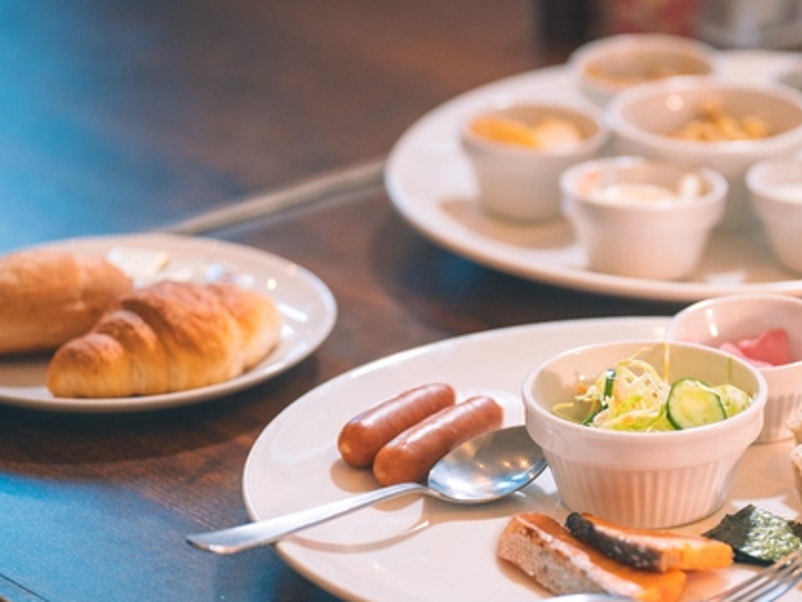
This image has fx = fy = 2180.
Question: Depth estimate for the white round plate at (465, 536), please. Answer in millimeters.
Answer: About 727 mm.

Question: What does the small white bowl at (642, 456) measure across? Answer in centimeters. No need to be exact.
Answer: That'd be about 8 cm.

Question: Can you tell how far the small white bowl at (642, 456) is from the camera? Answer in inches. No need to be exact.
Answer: Maybe 28 in.

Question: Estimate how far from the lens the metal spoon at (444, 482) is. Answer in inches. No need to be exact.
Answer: Depth: 29 in.

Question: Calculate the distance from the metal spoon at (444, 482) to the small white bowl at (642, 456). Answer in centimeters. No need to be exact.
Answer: Close to 7 cm.

